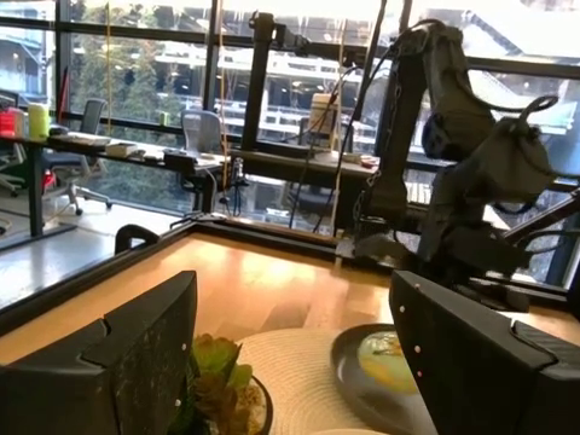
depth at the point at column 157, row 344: 0.07 m
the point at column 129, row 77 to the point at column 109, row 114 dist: 0.47 m
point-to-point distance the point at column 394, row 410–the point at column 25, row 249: 3.61 m
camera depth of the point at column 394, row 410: 0.37 m
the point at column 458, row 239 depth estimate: 0.43 m
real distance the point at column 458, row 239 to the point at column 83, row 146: 2.64 m
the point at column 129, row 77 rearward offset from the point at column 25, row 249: 0.69 m
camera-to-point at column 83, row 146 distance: 2.51 m
